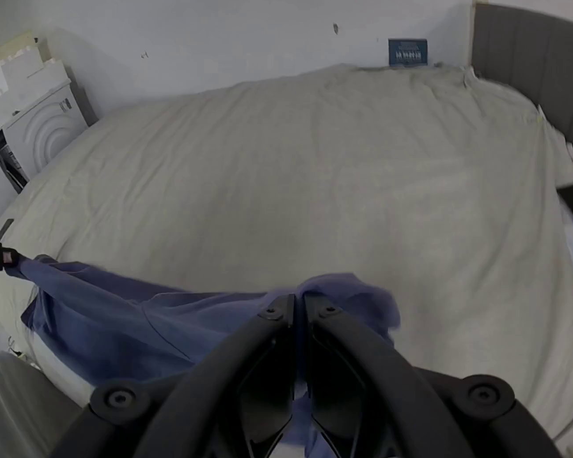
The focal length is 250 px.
What's the range from the camera to pixel column 207, row 19, in inches? Answer: 32
the camera and pixel column 408, row 17 more than 20 in apart? Reply YES or NO. Answer: YES.
Taking depth into account, what's the distance between pixel column 127, row 158 and pixel column 408, row 17, in inches? Answer: 47
What's the 3D distance pixel column 428, row 9 to pixel column 267, row 24, in inches? Answer: 28
How far is pixel column 207, row 19 away from pixel column 464, row 107, in inches? Answer: 43
